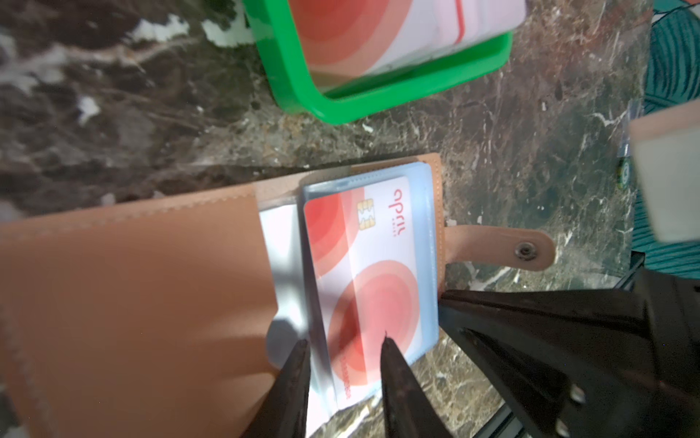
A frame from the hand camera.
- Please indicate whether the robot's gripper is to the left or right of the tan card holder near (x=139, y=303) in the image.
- Right
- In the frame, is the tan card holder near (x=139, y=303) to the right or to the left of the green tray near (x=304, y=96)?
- Left
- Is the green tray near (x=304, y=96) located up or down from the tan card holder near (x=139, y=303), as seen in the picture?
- Up
